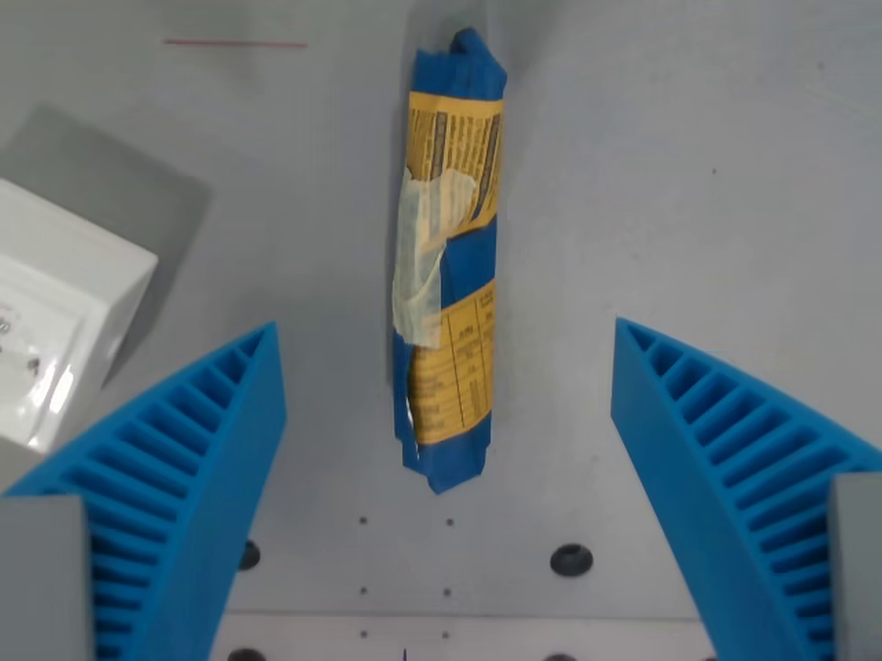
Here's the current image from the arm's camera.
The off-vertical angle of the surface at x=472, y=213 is 42 degrees.
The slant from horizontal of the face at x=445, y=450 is 24 degrees.
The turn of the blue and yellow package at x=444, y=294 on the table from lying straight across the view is 89 degrees.
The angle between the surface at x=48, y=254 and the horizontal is 89 degrees.
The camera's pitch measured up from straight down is 24 degrees.
